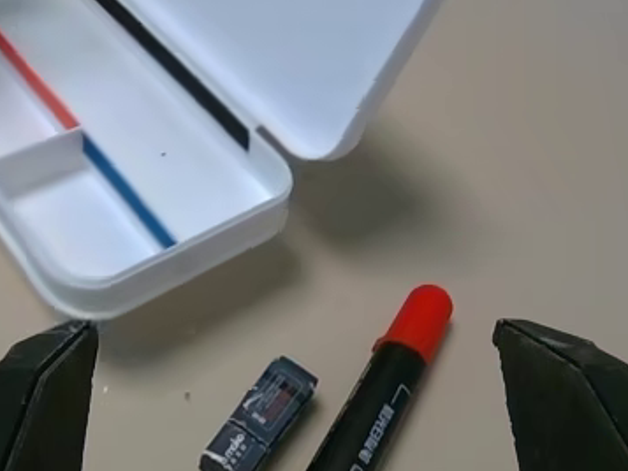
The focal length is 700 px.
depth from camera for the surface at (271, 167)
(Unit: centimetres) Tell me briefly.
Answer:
24.6 cm from the camera.
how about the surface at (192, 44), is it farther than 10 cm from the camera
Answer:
yes
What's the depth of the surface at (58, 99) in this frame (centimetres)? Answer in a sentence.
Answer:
It's 26.0 cm away.
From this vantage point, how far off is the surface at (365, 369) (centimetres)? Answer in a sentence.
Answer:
I'd say 23.6 cm.
